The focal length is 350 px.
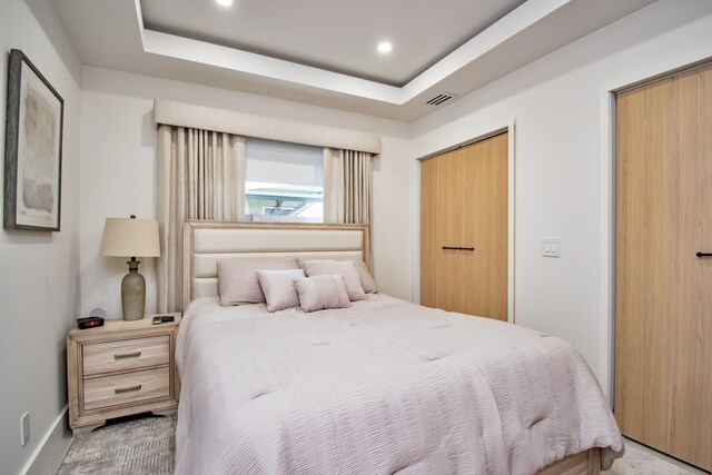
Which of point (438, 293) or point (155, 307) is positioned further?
point (438, 293)

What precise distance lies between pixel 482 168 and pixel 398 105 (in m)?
1.06

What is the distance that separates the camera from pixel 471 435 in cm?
121

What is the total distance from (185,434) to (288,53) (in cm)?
279

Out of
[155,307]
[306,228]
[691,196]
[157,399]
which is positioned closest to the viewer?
[691,196]

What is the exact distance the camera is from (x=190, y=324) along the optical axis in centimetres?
219

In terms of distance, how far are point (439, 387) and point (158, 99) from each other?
2.94m

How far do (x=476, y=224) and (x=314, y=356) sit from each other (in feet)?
7.53

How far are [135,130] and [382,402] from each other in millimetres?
2890

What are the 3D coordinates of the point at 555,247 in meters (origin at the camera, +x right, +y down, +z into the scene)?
(1.43, 0.07, 2.51)

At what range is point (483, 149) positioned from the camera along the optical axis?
10.4 feet

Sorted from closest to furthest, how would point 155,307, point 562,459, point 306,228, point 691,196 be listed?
point 562,459 < point 691,196 < point 155,307 < point 306,228

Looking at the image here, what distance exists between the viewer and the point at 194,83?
3.01 m

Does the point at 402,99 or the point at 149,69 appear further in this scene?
the point at 402,99

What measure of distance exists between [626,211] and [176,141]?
3.31 meters

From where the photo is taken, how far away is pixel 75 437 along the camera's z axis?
7.04 feet

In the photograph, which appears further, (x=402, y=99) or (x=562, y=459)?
(x=402, y=99)

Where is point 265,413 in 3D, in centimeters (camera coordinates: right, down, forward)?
(-26, 50, 99)

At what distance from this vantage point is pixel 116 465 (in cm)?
187

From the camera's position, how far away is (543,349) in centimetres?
156

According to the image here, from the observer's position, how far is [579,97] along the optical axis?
2.36 meters

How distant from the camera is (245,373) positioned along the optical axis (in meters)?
1.25

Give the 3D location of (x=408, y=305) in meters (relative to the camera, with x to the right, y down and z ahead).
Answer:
(0.39, 0.50, 2.60)
